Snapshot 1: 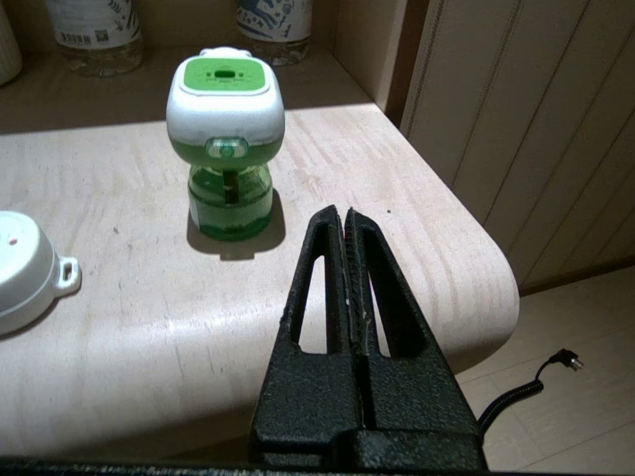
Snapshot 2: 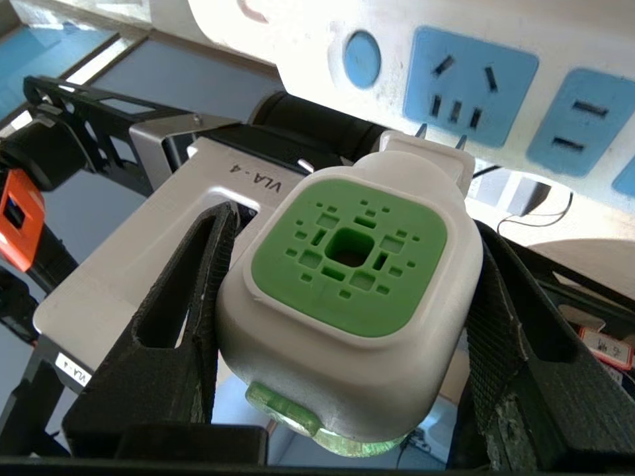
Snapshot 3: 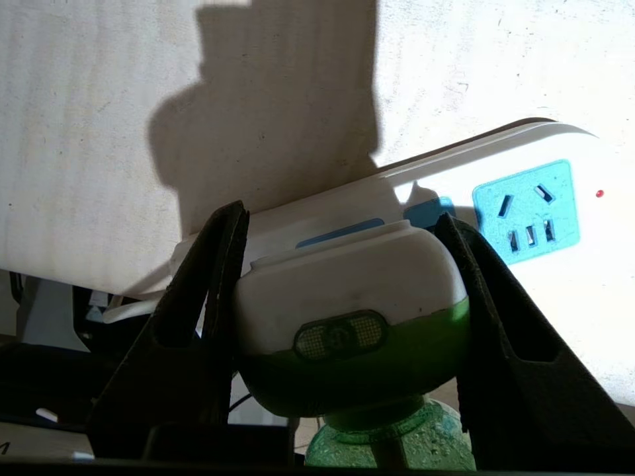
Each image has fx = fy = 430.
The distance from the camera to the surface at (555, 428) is 6.1 cm.
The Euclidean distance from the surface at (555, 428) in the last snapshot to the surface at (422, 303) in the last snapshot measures 2.8 cm.
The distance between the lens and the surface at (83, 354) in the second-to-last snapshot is 32.3 cm.
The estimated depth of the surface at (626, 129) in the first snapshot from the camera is 88.4 cm.
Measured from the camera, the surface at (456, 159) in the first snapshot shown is 77.2 cm away.
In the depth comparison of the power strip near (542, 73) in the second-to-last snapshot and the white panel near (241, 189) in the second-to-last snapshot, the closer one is the power strip.
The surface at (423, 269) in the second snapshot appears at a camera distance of 8.8 cm.
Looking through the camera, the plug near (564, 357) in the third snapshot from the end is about 109.0 cm away.
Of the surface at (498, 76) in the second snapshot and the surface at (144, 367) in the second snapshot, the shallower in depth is the surface at (144, 367) in the second snapshot.
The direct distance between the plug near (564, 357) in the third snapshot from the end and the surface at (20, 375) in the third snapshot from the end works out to 121.2 cm.
